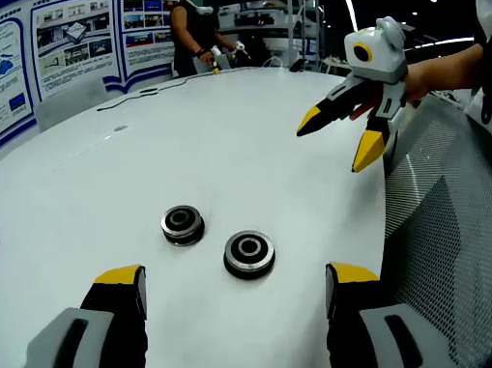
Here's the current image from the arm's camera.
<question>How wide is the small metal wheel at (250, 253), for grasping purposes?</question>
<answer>4.1 cm</answer>
